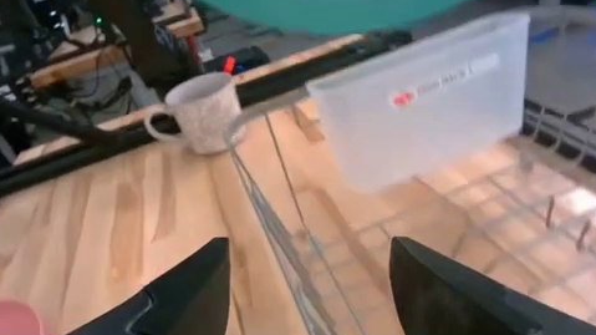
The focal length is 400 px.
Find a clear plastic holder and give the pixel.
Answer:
(426, 96)

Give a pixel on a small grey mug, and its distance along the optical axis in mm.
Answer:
(202, 107), 563 mm

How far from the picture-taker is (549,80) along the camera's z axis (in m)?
2.201

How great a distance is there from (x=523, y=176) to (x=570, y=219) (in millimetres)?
69

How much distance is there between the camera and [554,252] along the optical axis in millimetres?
324

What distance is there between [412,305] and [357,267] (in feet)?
0.906

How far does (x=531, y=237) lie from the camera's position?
34.1cm

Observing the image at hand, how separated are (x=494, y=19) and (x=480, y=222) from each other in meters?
0.183

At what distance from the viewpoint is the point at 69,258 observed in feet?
1.571

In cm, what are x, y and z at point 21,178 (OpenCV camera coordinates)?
(-47.1, 1.9, 67.4)

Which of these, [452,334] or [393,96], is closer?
[452,334]

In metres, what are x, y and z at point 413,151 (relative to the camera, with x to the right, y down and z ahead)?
(0.099, -0.013, 0.351)

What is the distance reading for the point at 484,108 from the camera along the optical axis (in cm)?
35.3

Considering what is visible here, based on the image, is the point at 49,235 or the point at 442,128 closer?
the point at 442,128

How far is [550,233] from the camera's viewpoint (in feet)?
1.117

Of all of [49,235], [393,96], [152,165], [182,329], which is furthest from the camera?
[152,165]

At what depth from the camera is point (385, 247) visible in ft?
1.225

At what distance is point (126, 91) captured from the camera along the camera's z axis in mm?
2071

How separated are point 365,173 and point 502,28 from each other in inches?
6.13
